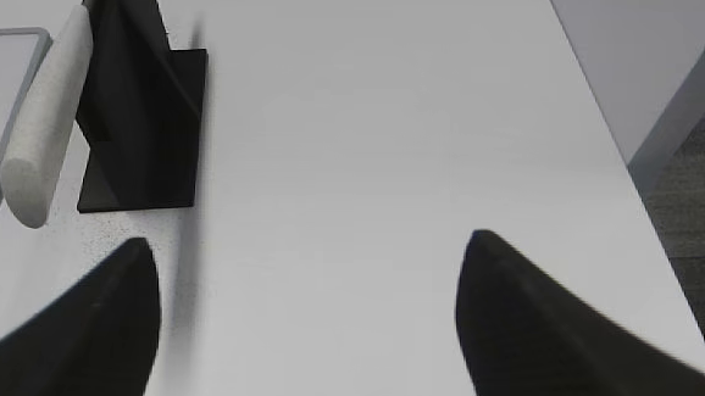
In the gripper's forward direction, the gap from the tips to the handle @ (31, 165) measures 13.0 cm.
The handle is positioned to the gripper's left.
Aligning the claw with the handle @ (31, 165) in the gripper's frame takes 11.4 cm to the left and 3.3 cm down.
